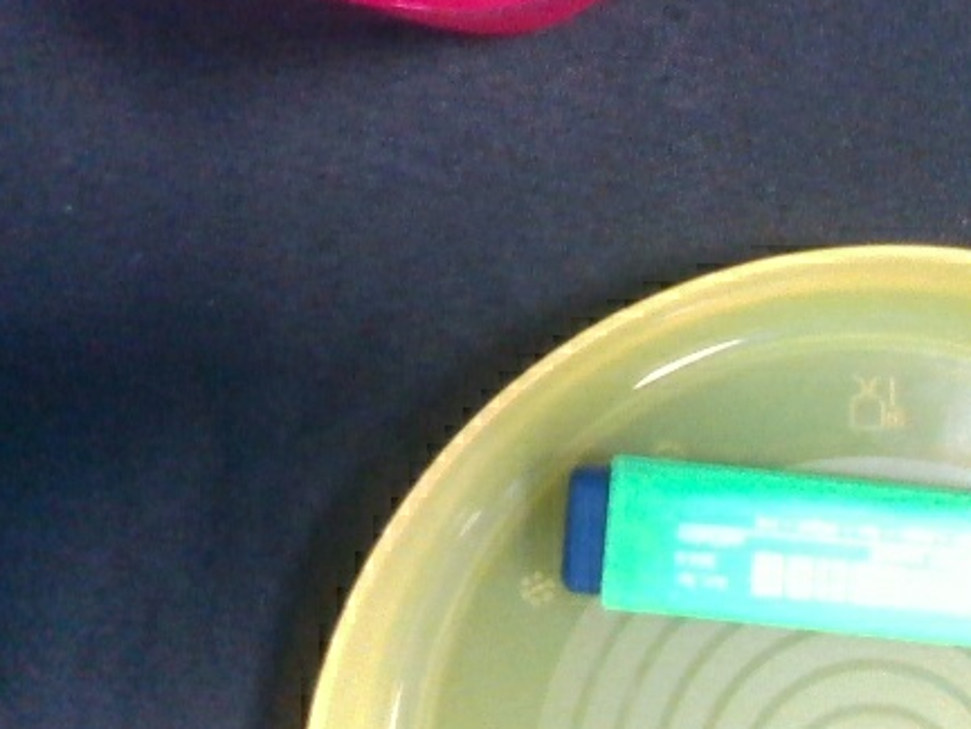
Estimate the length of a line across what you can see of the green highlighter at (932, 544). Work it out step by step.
Physical size ≈ 2.4 cm
Edge pixels: (922, 643), (938, 489)
Size in pixels = √((938 − 922)² + (643 − 489)²) = 155 px
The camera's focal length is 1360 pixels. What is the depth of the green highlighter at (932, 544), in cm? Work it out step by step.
Distance from the camera = focal length × physical size ÷ size in pixels = 1360 × 2.4 ÷ 155 = 21.1 cm
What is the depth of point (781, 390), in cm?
23.2
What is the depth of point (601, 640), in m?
0.232
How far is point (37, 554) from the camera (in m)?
0.235
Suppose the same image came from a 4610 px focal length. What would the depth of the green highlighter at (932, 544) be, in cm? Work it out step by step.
Distance from the camera = focal length × physical size ÷ size in pixels = 4610 × 2.4 ÷ 155 = 71.4 cm
